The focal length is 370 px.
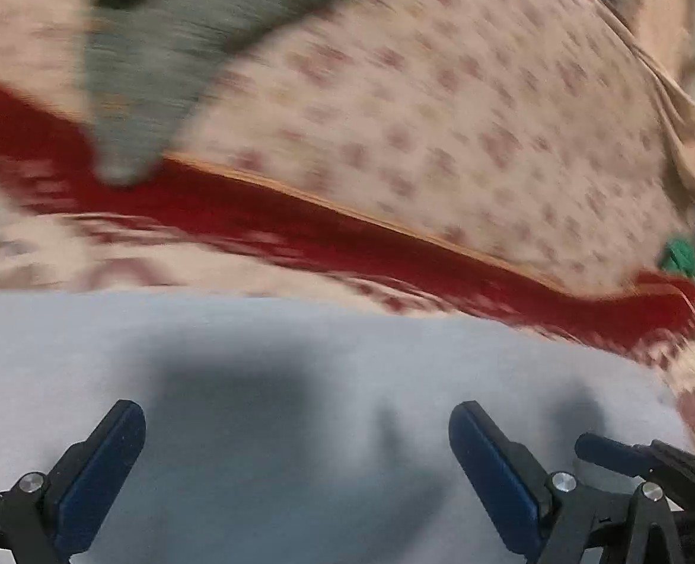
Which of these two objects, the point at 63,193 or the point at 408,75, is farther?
the point at 408,75

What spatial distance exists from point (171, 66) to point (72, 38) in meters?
0.16

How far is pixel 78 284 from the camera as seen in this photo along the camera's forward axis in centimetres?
21.3

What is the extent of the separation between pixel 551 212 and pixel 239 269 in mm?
455

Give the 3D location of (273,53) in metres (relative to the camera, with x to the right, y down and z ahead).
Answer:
(-0.076, -0.266, 0.356)

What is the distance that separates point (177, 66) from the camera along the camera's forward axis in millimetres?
292

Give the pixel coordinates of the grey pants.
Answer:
(241,373)

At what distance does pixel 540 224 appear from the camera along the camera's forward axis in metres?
0.48

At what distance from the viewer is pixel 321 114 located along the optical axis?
37.7 cm

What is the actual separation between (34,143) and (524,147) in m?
0.62

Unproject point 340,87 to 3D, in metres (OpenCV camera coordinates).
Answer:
(-0.002, -0.224, 0.379)

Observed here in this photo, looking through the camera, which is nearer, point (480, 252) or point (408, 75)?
point (408, 75)

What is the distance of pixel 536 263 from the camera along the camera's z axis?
1.607ft

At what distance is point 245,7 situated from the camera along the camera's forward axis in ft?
0.95

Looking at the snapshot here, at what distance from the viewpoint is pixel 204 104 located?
0.33 metres

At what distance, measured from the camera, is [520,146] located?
454mm

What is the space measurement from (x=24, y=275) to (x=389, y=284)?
337 mm

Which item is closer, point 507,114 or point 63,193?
point 63,193
